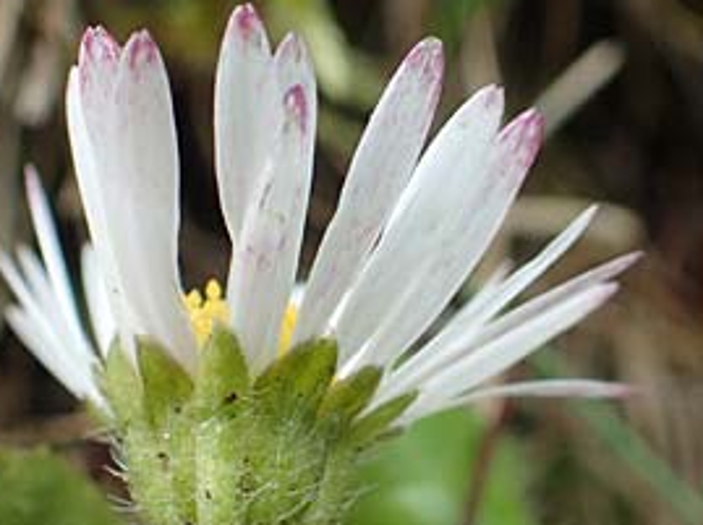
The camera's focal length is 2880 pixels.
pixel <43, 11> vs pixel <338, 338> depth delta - 4.5 centimeters
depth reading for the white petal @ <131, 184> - 9.2 centimeters
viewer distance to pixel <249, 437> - 9.5 centimeters
